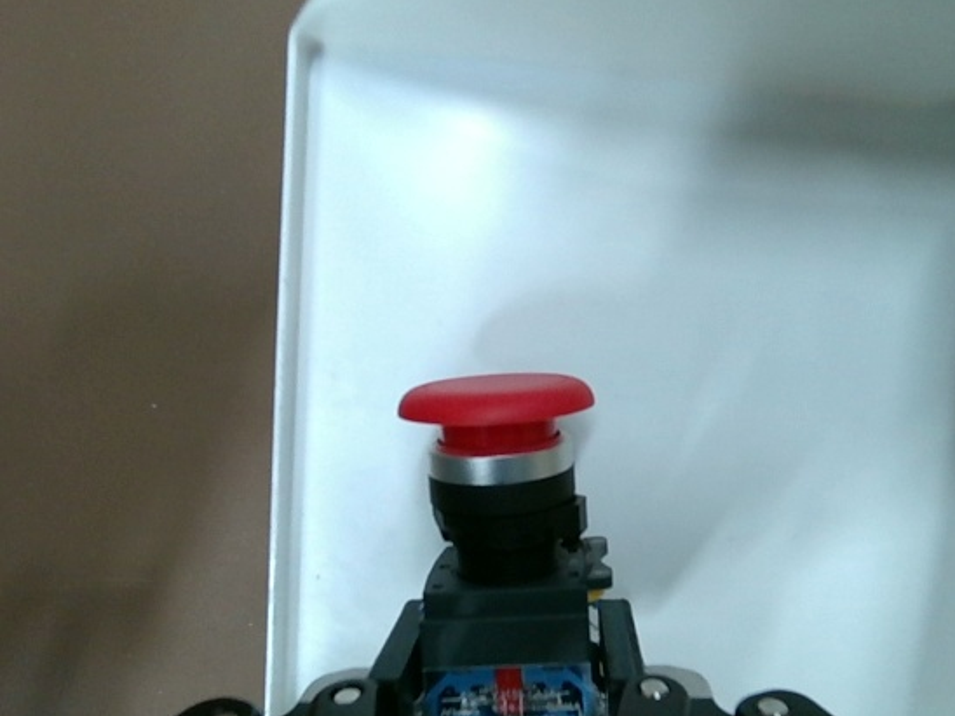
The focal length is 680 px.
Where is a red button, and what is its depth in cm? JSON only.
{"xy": [490, 413], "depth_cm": 13.2}
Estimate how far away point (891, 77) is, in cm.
16.4
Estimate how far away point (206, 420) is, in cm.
32.0
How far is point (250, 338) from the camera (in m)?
0.315
